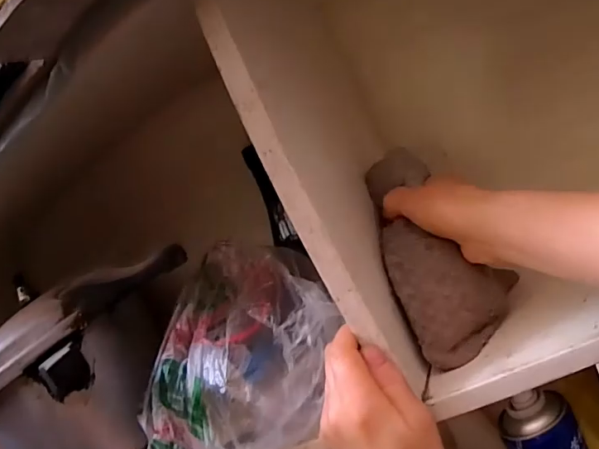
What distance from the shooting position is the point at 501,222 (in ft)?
1.03

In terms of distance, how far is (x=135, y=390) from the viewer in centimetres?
55.2

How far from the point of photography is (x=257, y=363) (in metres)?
0.40

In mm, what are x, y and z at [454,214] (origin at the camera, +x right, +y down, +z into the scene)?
(110, -8, 353)

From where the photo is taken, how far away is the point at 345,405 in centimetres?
31.6

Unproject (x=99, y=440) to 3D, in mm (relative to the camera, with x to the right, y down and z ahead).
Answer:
(-231, 212, 484)

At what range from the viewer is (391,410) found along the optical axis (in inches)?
12.05

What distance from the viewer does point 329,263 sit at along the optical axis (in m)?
0.33

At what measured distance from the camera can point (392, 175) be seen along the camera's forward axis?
16.59 inches

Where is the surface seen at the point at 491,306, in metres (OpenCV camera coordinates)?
(0.152, 0.065, 0.381)

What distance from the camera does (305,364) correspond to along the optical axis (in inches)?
14.91

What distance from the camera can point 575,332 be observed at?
0.30 m
